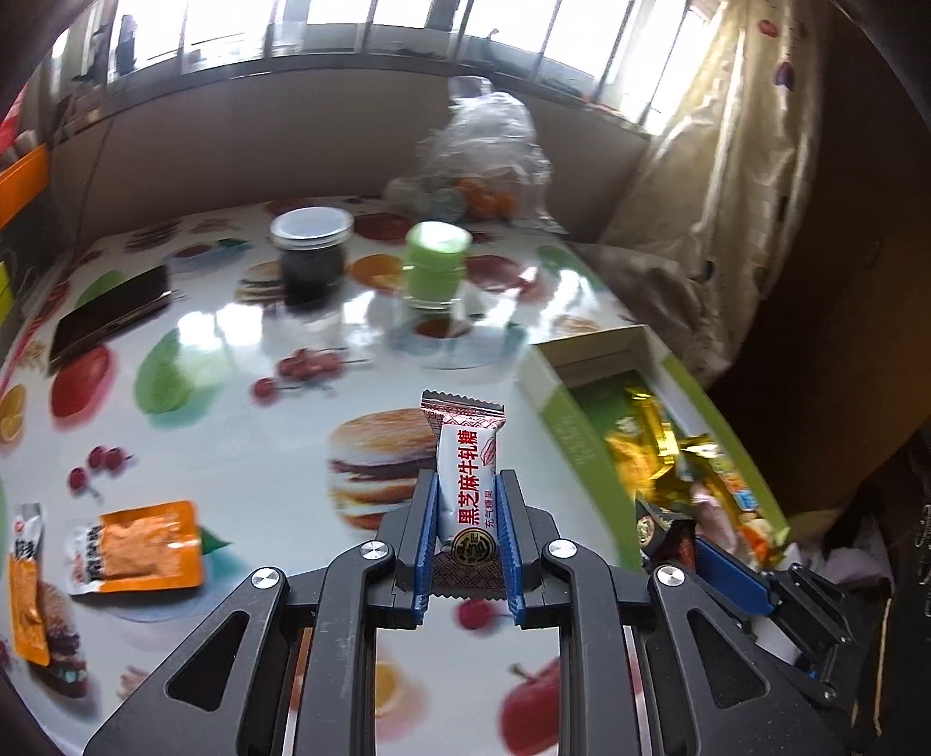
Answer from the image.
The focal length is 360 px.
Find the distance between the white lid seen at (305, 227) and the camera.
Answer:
Somewhere near 25.9 centimeters.
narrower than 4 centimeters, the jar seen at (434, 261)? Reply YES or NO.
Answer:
NO
